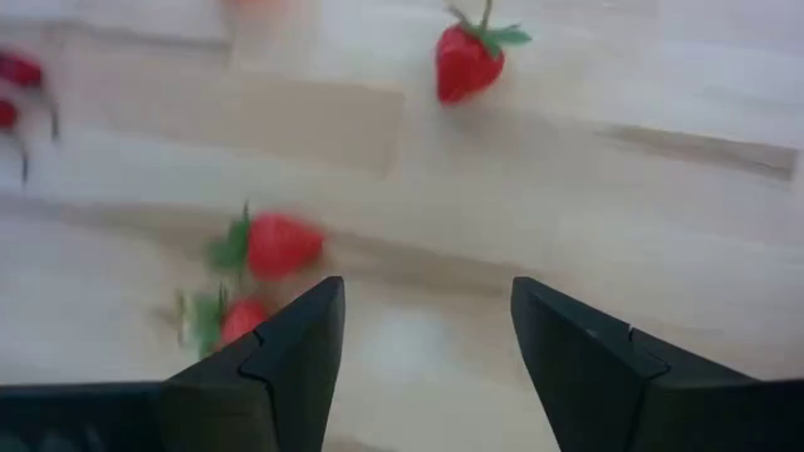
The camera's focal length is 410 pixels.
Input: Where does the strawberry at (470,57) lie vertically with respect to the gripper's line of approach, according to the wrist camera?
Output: Around 6.1 cm up, I think.
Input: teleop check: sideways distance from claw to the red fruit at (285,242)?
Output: Best guess: 6.3 cm to the left.
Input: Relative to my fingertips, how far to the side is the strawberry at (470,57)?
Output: From here, 2.0 cm to the right.
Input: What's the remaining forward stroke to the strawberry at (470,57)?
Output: 9.5 cm ahead.
